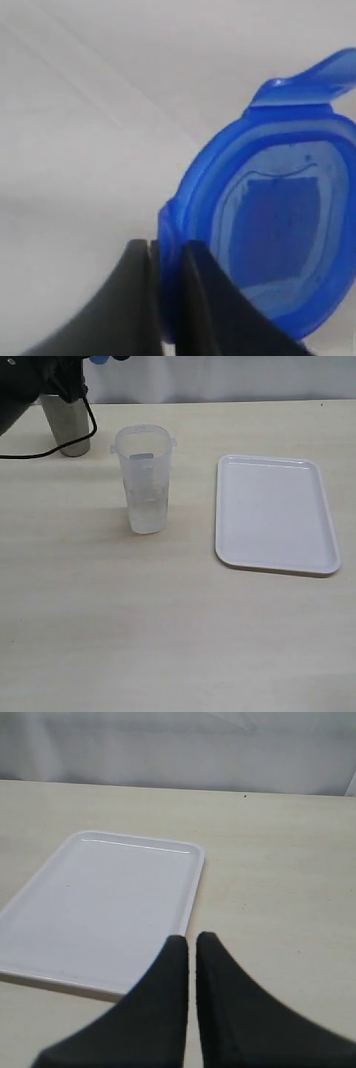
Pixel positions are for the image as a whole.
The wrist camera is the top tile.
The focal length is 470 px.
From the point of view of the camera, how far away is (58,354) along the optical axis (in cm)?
6.6

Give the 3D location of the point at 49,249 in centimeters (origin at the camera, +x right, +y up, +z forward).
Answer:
(-11.2, -6.2, 41.1)

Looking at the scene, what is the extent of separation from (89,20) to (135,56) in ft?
0.147

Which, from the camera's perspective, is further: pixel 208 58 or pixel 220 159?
pixel 208 58

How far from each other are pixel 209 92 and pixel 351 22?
0.132 meters

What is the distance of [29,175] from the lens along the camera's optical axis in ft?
1.292

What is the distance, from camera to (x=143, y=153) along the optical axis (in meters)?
0.402

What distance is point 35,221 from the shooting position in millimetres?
403

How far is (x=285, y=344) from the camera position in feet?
0.238

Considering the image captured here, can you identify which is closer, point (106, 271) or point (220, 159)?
point (220, 159)

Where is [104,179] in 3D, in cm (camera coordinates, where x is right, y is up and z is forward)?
(-6.3, -0.1, 40.3)

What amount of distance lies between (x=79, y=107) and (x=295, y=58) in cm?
18.7

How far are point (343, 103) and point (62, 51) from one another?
0.244 meters

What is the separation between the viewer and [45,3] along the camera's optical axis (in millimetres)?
364

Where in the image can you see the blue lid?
(290, 217)

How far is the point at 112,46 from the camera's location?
0.377 metres

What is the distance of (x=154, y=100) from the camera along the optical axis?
1.286ft
